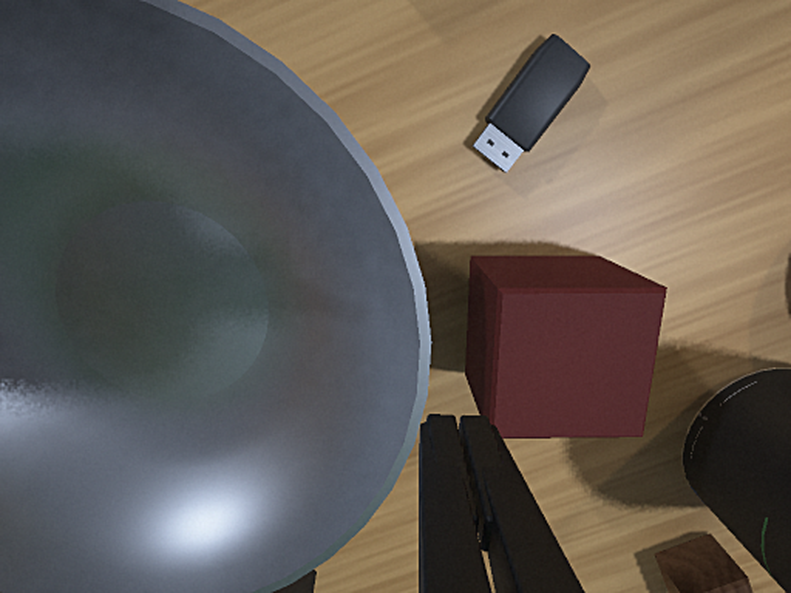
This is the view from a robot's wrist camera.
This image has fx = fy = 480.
Moving forward 7.3 centimeters along where it's aimed, does the hand stay short of the cube located at (561,345)? Answer: No.
Moving forward 5.5 centimeters along where it's aimed, does the hand stay short of the plug? Answer: Yes.
Moving forward 20 centimeters along where it's aimed, does the hand stay short of the bowl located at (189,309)? Answer: No.
Moving forward 4.4 centimeters along where it's aimed, does the hand stay short of the cube located at (702,569)? Answer: Yes.
Moving forward 10 centimeters along where it's aimed, does the hand stay short of the spot at (671,419)? Answer: No.
